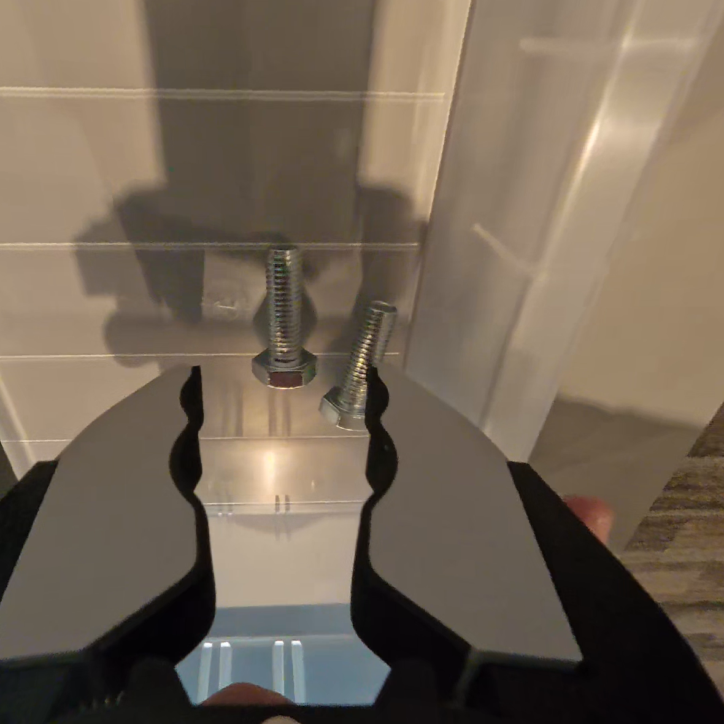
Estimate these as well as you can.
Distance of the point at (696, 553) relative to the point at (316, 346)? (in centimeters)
Estimated: 211.9 centimeters.
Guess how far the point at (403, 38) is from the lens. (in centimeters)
About 11.8 centimeters from the camera.
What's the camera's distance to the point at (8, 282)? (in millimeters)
127 millimeters or so.
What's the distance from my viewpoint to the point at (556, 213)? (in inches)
The camera is 3.6 inches from the point at (556, 213).
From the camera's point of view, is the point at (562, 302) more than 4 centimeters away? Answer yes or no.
yes
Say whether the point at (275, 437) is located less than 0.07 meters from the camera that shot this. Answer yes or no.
no
